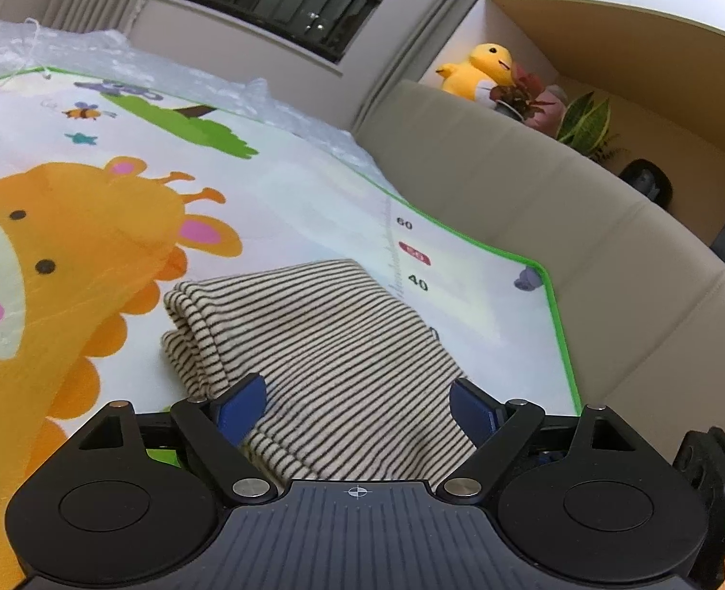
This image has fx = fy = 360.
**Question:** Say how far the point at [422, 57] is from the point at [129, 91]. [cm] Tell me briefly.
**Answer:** Somewhere around 167.4 cm.

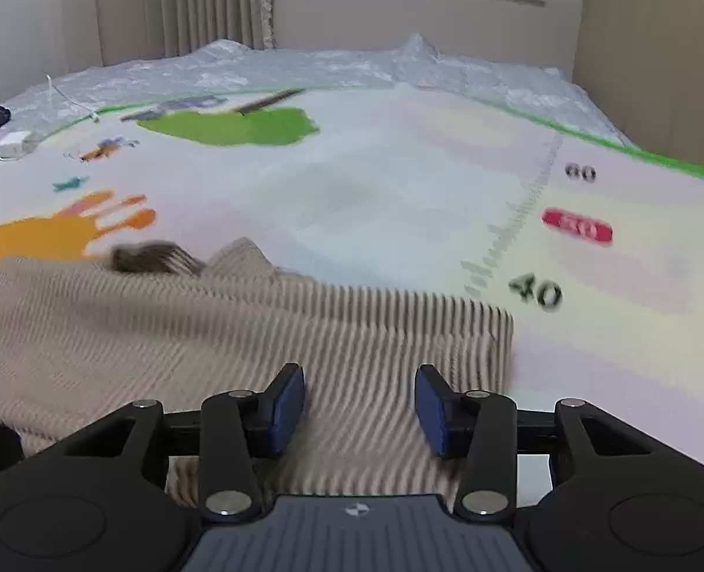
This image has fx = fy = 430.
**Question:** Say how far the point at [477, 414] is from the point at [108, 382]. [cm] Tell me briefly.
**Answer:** Somewhere around 12.7 cm.

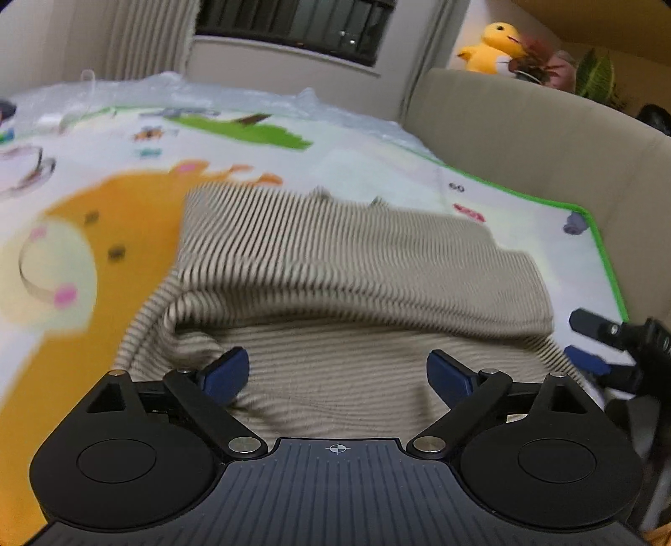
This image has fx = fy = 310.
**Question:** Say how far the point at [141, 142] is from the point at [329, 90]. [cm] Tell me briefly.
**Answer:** Somewhere around 182.1 cm.

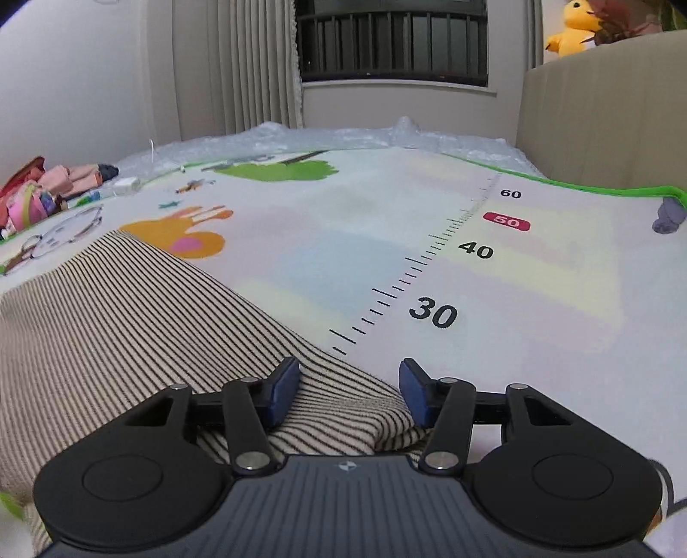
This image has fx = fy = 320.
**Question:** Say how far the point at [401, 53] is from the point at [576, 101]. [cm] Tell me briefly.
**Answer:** Somewhere around 173.2 cm.

